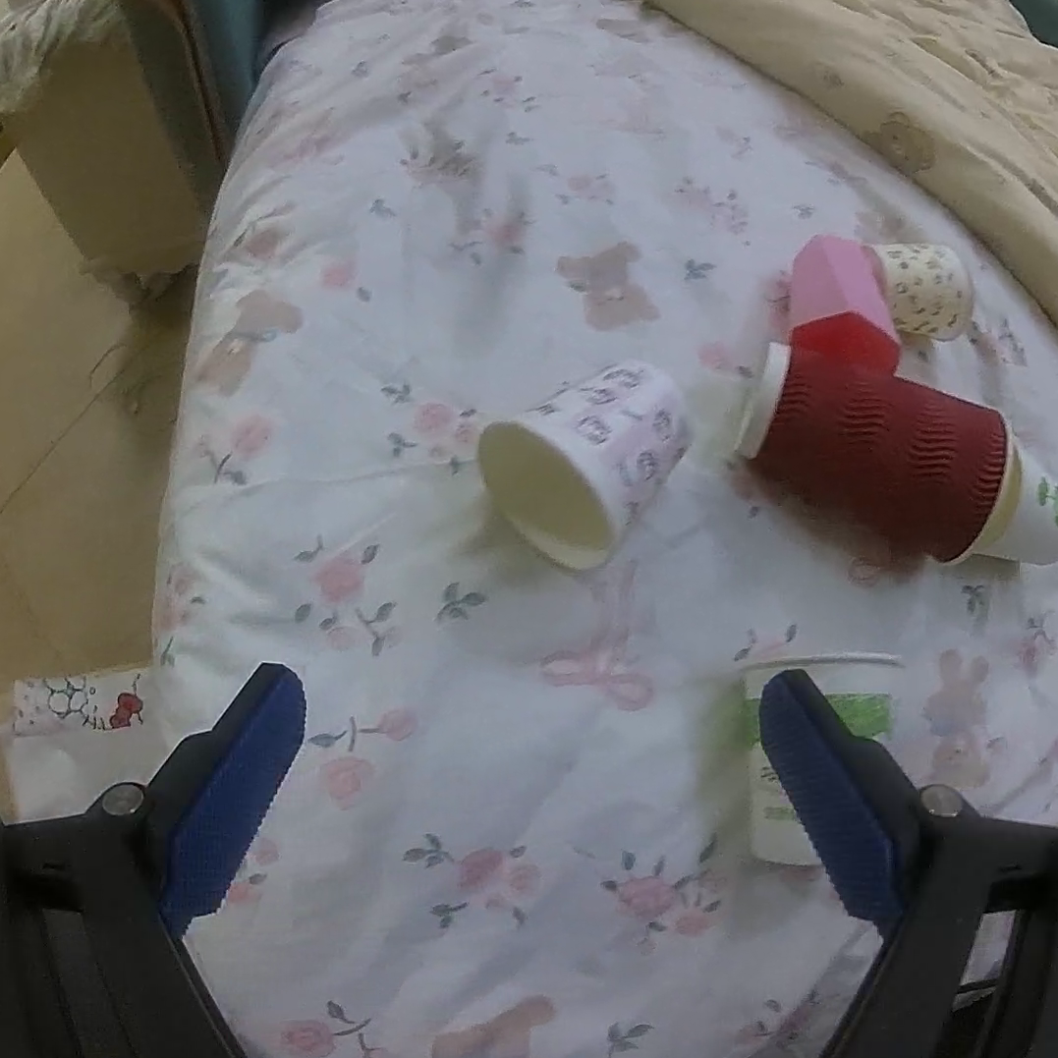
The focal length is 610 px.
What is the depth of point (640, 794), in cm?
22.4
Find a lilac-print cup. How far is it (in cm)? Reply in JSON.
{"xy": [573, 470], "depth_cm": 20.8}
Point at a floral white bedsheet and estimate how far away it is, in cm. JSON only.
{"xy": [502, 913], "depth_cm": 19.6}
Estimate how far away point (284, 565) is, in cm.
23.6
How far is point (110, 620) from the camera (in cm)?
68.0
